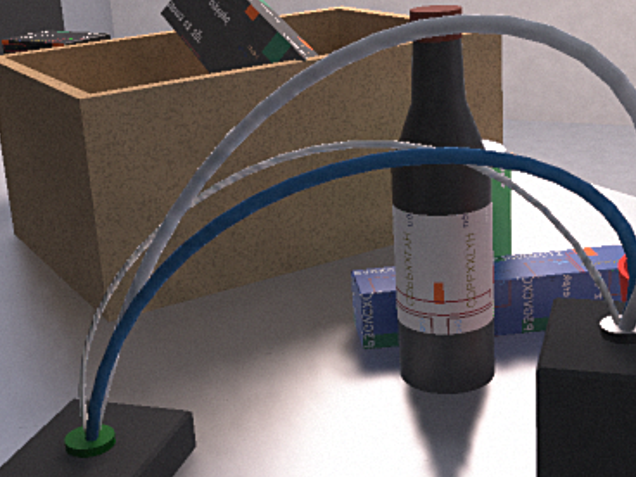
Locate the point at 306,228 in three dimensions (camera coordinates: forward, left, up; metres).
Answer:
(0.864, 0.009, 0.008)

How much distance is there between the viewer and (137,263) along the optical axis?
0.794 m

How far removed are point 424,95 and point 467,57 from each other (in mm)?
307

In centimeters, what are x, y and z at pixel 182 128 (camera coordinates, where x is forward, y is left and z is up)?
(78.4, 10.1, 8.2)

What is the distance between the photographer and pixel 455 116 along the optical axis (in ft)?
2.012

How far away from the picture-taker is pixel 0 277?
89.9 cm

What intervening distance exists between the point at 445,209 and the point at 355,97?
260 millimetres

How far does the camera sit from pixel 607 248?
762mm

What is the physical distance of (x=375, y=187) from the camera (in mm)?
889

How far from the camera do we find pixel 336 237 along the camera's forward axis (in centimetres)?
88.2

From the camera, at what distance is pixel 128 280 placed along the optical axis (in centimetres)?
79.4

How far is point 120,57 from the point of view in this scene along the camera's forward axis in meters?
1.004
